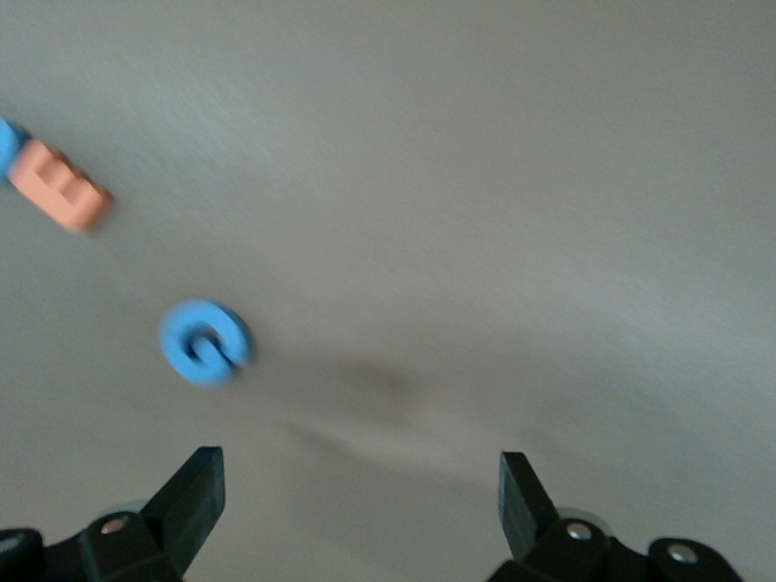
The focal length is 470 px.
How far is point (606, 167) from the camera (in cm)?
19.2
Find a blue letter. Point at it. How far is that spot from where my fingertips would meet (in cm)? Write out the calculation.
Where the fingertips would meet: pixel (362, 473), depth ≈ 16.4 cm
Blue letter: pixel (207, 343), depth ≈ 19.2 cm
Forward = object depth − fingertip depth = 19.2 − 16.4 = 2.8 cm
Right of the fingertips ≈ -6.5 cm
Down from the fingertips ≈ -4.3 cm
Distance = √(forward² + right² + down²) = √(2.8² + (-6.5)² + (-4.3)²) = 8.3 cm
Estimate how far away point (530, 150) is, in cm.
19.1
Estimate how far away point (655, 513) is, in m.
0.206
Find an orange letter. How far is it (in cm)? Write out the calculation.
Location: (61, 184)
Edge pixels: (40, 209), (75, 167)
Size in pixels = √((75 − 40)² + (209 − 167)²) = 55 px
Actual size ≈ 2.2 cm
Depth = focal length × actual size ÷ size in pixels = 470 × 2.2 ÷ 55 = 18.8 cm
